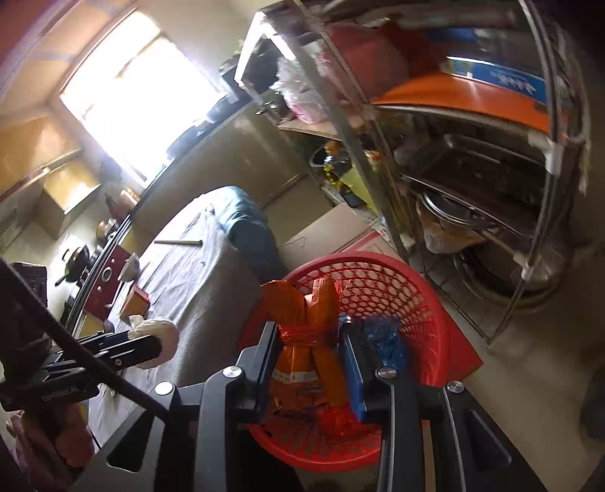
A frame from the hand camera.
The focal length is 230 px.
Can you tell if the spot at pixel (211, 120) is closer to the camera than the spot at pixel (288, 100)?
nope
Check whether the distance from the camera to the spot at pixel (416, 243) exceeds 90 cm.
nope
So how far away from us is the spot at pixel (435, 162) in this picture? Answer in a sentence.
The spot at pixel (435, 162) is at a depth of 39.6 cm.
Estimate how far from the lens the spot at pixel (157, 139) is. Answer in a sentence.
The depth of the spot at pixel (157, 139) is 161.8 cm.
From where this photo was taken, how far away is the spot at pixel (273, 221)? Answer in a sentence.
In this image, the depth of the spot at pixel (273, 221) is roughly 153.6 cm.
